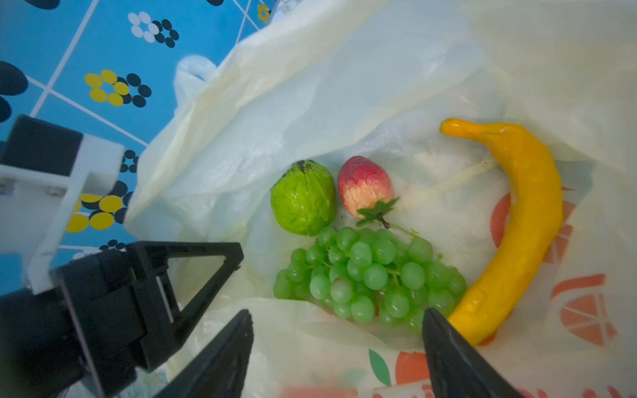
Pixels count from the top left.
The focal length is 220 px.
From this photo, how wide is the bumpy green fruit located at <302, 198>, in m? Leave out the unit. -> 0.065
Quick check: the red-pink fruit located at <364, 186> wider than 0.1 metres? -> nope
How far away does the banana located at <517, 224> sit from the point where this was shot, in m? Leave out the unit. -> 0.163
